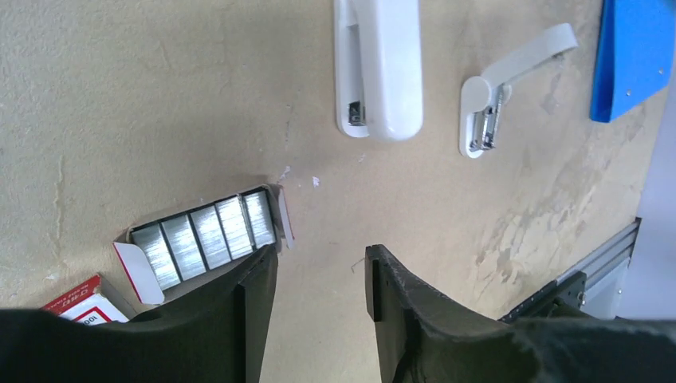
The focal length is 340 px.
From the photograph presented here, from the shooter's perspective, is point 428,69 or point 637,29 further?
point 637,29

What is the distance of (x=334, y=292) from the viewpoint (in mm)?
247

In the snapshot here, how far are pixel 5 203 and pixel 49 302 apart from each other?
48mm

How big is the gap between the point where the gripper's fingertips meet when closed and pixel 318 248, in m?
0.082

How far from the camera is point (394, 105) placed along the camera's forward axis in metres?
0.171

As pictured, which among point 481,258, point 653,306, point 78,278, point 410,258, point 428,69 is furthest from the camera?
point 653,306

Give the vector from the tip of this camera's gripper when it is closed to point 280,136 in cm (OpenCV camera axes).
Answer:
(-2.8, -5.8, 4.5)

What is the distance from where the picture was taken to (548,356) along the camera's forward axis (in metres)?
0.031

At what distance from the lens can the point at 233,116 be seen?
0.176m

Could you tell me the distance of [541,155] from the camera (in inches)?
14.18

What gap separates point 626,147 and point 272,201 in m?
0.548

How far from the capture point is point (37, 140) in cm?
13.6

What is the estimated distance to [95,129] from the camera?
14.5cm

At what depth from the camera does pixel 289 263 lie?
0.720 feet

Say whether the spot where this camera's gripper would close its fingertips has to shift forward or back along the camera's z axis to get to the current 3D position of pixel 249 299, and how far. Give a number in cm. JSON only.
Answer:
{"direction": "back", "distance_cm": 4.8}

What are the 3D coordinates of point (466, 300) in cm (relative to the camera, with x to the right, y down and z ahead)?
(12.9, 11.0, 35.5)

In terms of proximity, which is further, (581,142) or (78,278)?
(581,142)

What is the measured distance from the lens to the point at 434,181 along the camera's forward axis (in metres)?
0.277

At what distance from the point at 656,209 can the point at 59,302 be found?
78.4 cm

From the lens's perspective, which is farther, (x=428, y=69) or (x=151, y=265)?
(x=428, y=69)

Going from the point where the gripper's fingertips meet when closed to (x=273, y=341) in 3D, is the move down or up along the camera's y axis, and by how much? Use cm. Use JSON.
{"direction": "down", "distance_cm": 7.4}

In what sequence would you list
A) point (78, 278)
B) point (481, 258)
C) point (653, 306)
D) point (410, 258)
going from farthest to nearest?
point (653, 306), point (481, 258), point (410, 258), point (78, 278)

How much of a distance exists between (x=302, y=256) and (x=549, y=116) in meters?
0.295

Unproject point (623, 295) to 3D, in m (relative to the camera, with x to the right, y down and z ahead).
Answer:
(0.535, 0.192, 0.645)

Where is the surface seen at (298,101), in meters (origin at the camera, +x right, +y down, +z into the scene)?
(-0.025, -0.052, 0.193)

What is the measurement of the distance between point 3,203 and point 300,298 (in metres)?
0.158

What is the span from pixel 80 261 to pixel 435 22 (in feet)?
0.817
